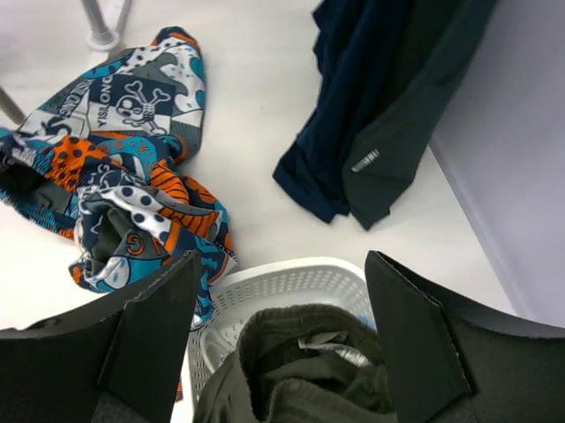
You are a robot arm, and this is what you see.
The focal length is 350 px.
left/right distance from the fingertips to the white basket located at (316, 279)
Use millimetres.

Right: 42 millimetres.

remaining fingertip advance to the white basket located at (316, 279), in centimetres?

14.6 centimetres.

